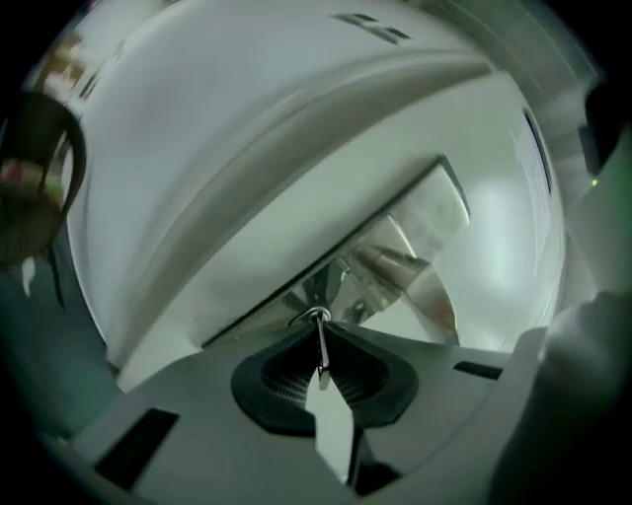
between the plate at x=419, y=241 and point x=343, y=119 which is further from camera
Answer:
Point x=343, y=119.
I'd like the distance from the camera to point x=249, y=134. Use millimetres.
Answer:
155mm.
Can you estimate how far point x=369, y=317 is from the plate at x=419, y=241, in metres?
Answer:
0.077m.
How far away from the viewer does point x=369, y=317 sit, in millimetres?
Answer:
118mm.
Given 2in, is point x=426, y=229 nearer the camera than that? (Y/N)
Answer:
N.
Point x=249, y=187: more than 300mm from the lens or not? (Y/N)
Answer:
N.
